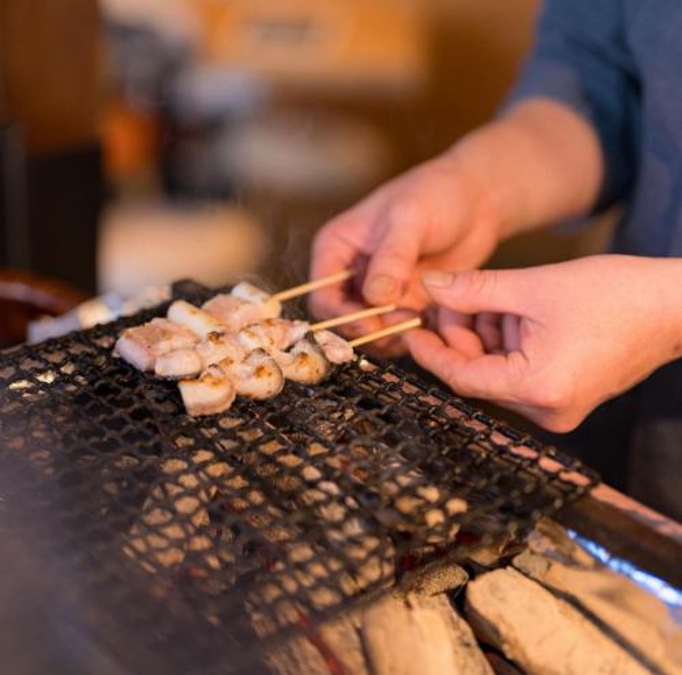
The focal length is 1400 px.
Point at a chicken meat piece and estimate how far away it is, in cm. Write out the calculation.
Location: (153, 342)
Edge pixels: (116, 351), (193, 333)
Apparent size = √((193 - 116)² + (351 - 333)²) = 79 px
Physical size ≈ 4.2 cm
Depth = focal length × physical size / apparent size = 1400 × 4.2 / 79 = 74.4 cm
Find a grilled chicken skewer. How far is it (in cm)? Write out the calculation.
Location: (273, 371)
Edge pixels: (183, 398), (418, 322)
Apparent size = √((418 - 183)² + (398 - 322)²) = 247 px
Physical size ≈ 12.8 cm
Depth = focal length × physical size / apparent size = 1400 × 12.8 / 247 = 72.6 cm
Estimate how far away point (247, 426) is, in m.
0.70
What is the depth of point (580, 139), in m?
0.99
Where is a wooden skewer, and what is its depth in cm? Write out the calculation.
Location: (353, 317)
Edge pixels: (310, 329), (394, 306)
Apparent size = √((394 - 310)² + (329 - 306)²) = 87 px
Physical size ≈ 5.1 cm
Depth = focal length × physical size / apparent size = 1400 × 5.1 / 87 = 82.1 cm
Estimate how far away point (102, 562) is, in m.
0.63
